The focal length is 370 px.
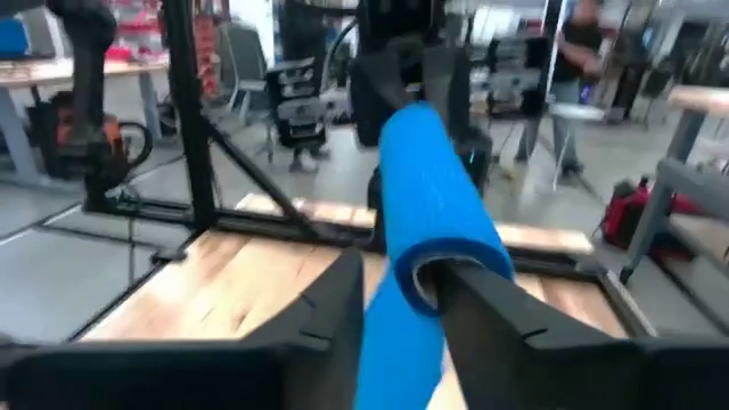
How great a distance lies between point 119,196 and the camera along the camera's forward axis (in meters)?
0.777

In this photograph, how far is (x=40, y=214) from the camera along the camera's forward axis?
231.4 centimetres

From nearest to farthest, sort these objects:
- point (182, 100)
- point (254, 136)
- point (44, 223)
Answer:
point (182, 100)
point (44, 223)
point (254, 136)

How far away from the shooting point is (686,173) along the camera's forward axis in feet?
4.728

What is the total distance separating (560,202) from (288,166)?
7.538ft

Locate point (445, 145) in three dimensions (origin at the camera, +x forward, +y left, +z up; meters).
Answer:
(0.142, -0.032, 0.022)

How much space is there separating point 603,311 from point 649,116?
6.323 metres

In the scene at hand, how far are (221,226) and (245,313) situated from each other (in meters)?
0.257

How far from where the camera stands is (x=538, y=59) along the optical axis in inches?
9.41

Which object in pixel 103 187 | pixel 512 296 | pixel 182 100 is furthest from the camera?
pixel 103 187

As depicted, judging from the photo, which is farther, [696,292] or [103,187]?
[696,292]

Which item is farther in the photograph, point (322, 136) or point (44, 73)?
point (44, 73)

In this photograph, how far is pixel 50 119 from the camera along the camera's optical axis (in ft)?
8.812

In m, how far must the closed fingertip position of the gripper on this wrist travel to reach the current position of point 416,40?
0.180

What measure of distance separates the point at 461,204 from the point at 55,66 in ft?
11.967

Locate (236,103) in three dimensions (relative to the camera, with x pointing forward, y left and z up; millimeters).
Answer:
(3051, 1057, 825)

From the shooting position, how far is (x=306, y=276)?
61.3 cm

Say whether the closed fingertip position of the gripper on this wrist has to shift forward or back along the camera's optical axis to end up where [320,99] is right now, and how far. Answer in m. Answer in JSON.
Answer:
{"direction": "forward", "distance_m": 0.139}

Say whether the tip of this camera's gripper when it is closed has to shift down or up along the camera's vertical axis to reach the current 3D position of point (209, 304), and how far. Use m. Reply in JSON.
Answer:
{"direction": "down", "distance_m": 0.133}

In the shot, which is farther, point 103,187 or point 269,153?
point 269,153

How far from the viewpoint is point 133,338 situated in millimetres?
473

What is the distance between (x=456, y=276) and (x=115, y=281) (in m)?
2.124

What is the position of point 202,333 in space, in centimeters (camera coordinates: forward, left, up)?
(48.7, 21.5, -17.5)

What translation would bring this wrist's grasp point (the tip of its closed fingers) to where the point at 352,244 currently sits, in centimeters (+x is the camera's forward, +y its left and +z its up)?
(57.7, 3.0, -6.0)

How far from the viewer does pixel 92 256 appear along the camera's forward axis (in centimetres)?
194.5

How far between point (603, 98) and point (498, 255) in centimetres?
648.1

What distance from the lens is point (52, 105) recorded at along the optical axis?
268.8 cm
